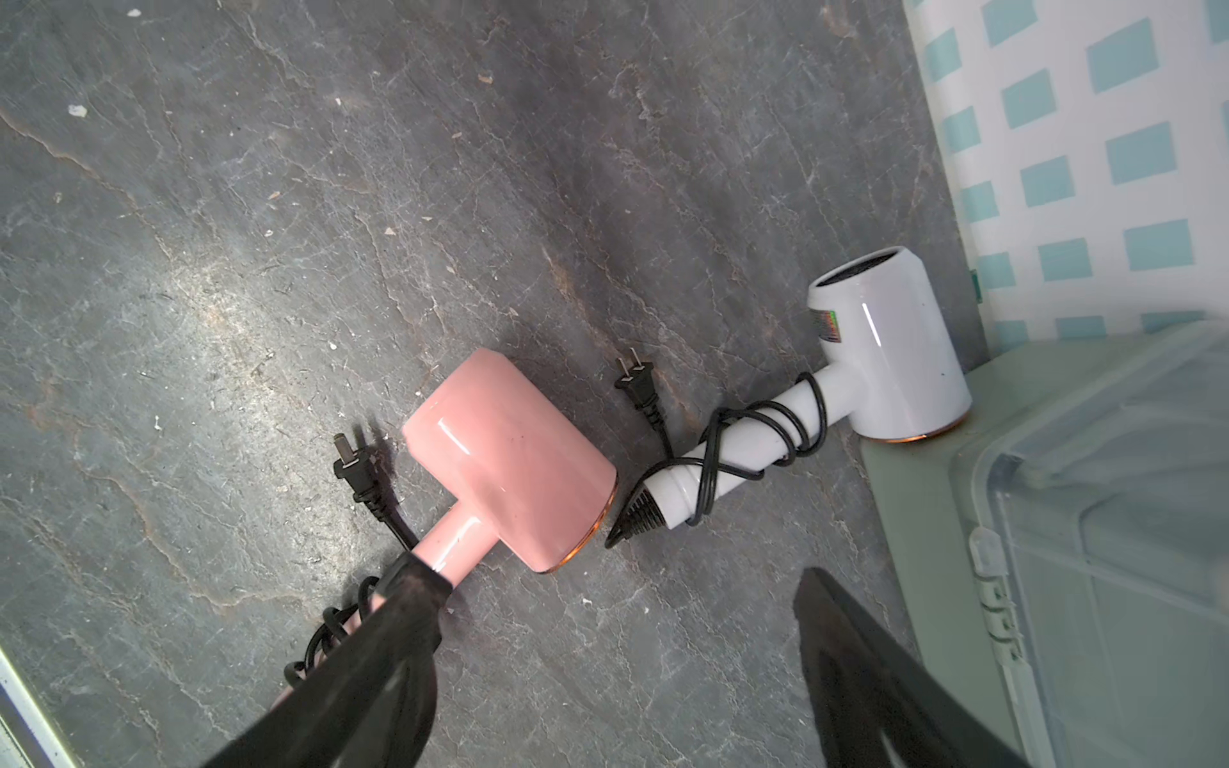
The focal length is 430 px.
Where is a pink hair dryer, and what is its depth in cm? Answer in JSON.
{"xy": [497, 443], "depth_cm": 22.6}
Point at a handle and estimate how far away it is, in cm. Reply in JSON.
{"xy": [463, 537], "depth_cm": 25.0}
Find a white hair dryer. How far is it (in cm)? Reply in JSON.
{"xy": [890, 379], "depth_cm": 28.4}
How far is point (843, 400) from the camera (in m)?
0.294
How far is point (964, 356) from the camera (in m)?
0.373
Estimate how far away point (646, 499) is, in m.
0.285
